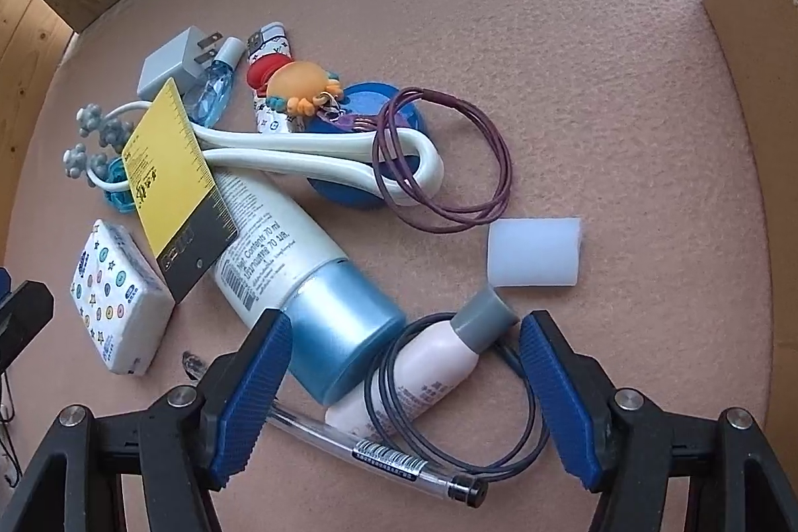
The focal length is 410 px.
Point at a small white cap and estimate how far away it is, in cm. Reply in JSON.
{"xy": [525, 250], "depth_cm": 12.0}
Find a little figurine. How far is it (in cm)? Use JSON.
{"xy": [297, 89], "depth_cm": 14.9}
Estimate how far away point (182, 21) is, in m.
0.252
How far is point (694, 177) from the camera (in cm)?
11.5
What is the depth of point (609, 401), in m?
0.069
